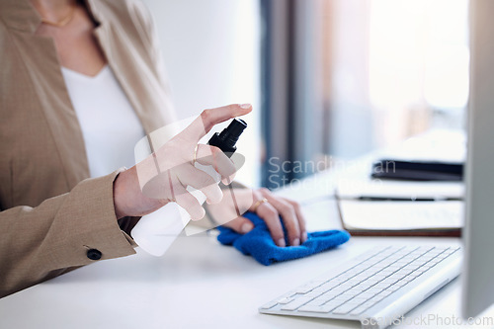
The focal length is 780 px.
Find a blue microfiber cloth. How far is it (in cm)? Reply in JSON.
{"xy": [273, 251], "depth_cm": 92.8}
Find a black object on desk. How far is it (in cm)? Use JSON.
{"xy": [417, 170], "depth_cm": 148.8}
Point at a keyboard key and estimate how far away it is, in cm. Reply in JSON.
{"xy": [313, 309], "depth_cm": 76.8}
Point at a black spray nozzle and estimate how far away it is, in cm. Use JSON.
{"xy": [228, 136], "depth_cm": 82.9}
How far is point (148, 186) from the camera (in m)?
0.842
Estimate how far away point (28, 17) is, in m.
1.107
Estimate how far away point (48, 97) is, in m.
1.106
